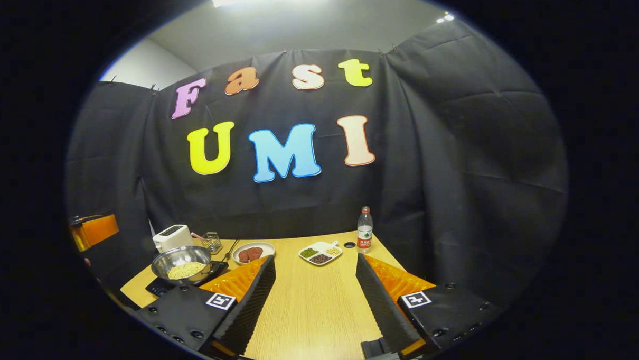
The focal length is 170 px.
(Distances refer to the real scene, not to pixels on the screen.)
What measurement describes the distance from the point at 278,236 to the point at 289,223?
111 mm

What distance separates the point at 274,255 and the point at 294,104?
865 millimetres

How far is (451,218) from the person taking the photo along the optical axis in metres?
0.572

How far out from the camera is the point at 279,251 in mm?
725

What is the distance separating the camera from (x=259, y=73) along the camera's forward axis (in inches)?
30.86

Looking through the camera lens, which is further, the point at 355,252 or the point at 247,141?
the point at 247,141

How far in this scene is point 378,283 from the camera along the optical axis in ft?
0.280

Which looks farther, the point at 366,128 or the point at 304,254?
the point at 366,128

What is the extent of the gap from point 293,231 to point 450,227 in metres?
0.813

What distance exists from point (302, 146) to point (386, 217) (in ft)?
2.139

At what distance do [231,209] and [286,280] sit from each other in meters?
0.585

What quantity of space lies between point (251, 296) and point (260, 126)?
90.0cm

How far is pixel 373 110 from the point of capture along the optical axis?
2.765ft

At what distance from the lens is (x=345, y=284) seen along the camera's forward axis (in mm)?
445

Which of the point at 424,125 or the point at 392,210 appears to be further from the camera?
the point at 392,210

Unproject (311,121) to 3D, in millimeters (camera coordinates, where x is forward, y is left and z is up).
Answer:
(838, 39, 345)

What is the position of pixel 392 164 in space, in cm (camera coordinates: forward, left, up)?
(86.7, -39.9, 10.1)

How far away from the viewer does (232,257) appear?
0.634m

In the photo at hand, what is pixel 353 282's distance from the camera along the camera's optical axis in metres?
0.450

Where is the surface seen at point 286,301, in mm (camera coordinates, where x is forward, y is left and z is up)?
(378, 97, -410)

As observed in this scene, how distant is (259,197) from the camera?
2.850 feet
